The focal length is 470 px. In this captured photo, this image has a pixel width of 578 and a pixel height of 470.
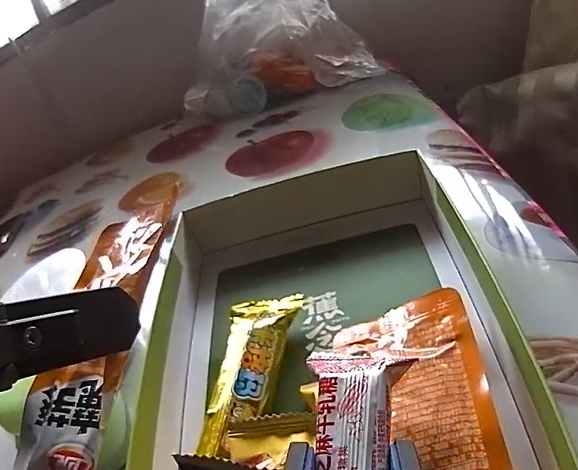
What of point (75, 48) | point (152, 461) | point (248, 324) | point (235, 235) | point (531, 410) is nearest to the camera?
point (531, 410)

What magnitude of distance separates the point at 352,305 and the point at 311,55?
12.49 inches

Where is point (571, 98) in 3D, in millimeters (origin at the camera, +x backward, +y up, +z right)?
(-465, 179, 321)

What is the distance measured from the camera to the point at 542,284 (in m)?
0.199

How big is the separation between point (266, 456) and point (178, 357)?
8.9cm

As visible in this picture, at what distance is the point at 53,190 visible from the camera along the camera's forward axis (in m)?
0.571

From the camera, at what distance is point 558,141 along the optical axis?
0.487 meters

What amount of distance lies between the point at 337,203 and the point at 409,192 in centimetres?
4.4

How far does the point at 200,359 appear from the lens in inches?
8.91

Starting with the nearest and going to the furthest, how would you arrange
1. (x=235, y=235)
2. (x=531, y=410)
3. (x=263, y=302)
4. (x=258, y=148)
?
(x=531, y=410) < (x=263, y=302) < (x=235, y=235) < (x=258, y=148)

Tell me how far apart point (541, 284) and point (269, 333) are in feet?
0.428

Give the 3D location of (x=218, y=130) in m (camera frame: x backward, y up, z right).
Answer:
(-0.520, 0.121, -0.080)

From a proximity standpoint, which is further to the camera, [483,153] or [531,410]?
[483,153]

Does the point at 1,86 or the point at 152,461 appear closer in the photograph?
the point at 152,461

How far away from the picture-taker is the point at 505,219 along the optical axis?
24.6 centimetres

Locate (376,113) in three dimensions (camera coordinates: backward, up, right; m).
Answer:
(-0.417, 0.114, 0.077)

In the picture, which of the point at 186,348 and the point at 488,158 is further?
the point at 488,158

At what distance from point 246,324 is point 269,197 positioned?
0.098 m

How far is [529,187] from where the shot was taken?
530 mm

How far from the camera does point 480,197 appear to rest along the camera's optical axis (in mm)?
270

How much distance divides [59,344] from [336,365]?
77 mm

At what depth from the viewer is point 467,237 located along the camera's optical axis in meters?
0.194

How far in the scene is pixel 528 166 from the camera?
527 millimetres
